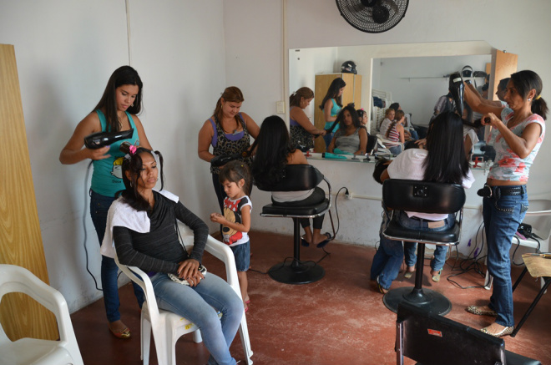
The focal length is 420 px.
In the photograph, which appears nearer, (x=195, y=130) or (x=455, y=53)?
(x=455, y=53)

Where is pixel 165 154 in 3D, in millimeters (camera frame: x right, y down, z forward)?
(-895, -225, 3457)

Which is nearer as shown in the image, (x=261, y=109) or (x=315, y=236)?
(x=315, y=236)

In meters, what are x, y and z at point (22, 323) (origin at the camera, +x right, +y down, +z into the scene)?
(-1.28, 0.72, 2.15)

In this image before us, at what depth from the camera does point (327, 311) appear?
273 cm

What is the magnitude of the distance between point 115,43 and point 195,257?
1679 millimetres

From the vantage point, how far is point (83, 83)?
2674 mm

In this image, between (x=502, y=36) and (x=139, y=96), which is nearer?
(x=139, y=96)

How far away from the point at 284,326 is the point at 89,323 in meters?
1.20

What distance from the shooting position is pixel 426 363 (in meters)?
1.41

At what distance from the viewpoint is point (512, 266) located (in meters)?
3.33

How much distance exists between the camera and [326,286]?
3082 millimetres

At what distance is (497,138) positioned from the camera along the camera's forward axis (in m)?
2.40

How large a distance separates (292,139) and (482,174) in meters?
1.62

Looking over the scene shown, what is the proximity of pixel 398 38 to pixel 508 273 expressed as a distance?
6.42 feet

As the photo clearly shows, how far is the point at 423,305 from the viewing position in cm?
275

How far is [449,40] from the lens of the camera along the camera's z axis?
10.7 feet

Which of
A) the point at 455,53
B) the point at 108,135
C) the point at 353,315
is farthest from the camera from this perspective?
the point at 455,53

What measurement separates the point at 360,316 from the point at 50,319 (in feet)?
5.91

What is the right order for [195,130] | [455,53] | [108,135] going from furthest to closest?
[195,130]
[455,53]
[108,135]

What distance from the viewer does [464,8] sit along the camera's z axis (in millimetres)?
3164

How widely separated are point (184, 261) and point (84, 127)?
0.90m

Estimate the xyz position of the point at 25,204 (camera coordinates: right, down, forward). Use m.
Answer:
(-1.27, 0.11, 2.15)
